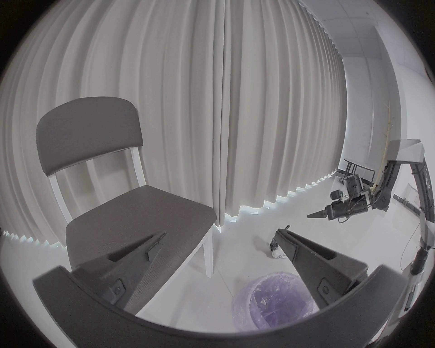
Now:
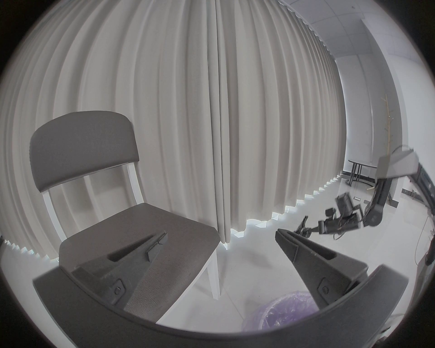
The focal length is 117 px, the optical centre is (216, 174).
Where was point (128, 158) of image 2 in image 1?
[133, 142]
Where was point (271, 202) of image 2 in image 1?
[263, 191]
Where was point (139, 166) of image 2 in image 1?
[143, 150]
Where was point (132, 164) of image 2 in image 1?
[136, 148]
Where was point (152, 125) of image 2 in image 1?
[155, 112]
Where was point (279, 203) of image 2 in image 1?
[271, 192]
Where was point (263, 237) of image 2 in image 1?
[255, 223]
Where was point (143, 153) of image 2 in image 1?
[146, 138]
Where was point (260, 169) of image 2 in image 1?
[256, 159]
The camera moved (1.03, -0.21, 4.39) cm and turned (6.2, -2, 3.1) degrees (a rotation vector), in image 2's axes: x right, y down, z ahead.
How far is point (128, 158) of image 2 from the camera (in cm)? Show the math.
Same point in image 1: (133, 142)
Lens distortion: too large to triangulate
Depth ≈ 37.5 cm
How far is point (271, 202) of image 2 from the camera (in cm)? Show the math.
Same point in image 1: (263, 191)
Lens distortion: small
With the camera's turn undone = (263, 191) rotated by (-6.2, 2, -3.1) degrees = (270, 202)
Parallax in x = 270 - 271 = -1 px, too small to triangulate
Depth ≈ 82.6 cm
